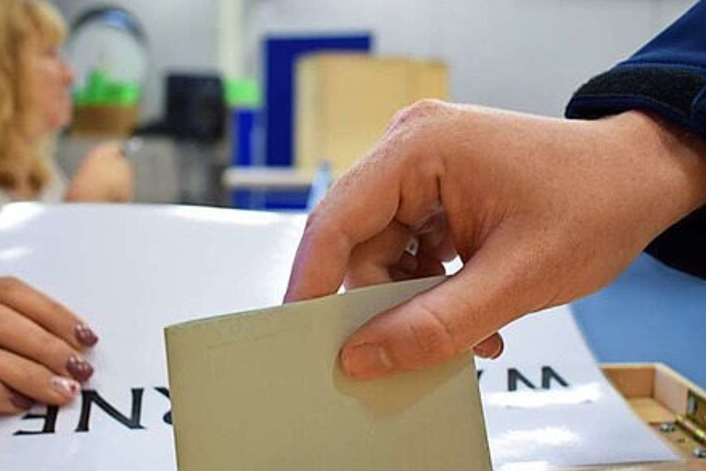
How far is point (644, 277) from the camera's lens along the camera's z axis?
4.85 metres

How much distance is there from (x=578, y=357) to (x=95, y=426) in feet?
1.15

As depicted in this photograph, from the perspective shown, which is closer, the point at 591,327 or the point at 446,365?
the point at 446,365

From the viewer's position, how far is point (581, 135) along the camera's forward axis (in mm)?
465

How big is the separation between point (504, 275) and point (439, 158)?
6 cm

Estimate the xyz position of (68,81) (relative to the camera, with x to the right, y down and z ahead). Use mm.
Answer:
(-606, -328, 1975)

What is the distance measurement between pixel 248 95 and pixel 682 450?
5.54m

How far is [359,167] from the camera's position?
46 centimetres

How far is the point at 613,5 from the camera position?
19.1ft

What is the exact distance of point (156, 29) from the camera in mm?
6269

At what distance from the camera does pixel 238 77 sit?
620 cm

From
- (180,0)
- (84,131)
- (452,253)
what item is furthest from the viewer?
(180,0)

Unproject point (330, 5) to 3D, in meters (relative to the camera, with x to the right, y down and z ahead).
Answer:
(-0.15, -1.51, 6.10)

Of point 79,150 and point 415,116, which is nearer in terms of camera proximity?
point 415,116

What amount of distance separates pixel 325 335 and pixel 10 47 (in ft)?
5.20

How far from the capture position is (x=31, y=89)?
5.99 ft

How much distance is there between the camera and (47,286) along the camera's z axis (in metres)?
0.70

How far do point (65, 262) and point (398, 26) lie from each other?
5.53 m

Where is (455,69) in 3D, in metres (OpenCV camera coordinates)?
(0.65, -1.04, 5.82)

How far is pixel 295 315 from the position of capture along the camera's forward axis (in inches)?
16.4

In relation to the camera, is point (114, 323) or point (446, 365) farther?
point (114, 323)

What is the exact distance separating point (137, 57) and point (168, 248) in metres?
5.76

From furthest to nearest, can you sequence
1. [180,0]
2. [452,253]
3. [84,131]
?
[180,0] > [84,131] > [452,253]
